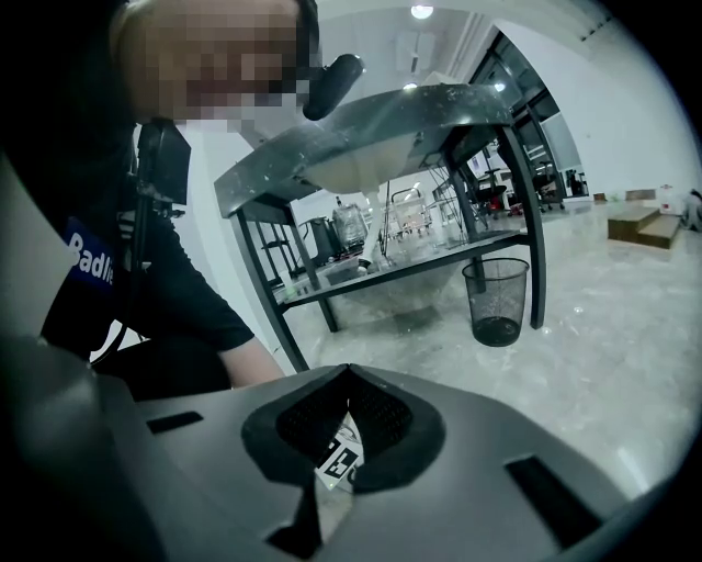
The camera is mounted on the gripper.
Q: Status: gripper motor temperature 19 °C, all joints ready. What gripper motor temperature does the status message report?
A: 19 °C
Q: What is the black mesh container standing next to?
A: It is standing on the floor next to a leg of the dark table.
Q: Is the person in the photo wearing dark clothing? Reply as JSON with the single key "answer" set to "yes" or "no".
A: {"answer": "yes"}
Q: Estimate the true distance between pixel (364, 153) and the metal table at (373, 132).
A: 0.133 m.
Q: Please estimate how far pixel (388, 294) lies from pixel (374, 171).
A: 0.644 m.
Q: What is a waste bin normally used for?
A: It is normally used for holding rubbish until it is emptied.
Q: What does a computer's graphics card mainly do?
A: It mainly processes and produces the images shown on the screen.
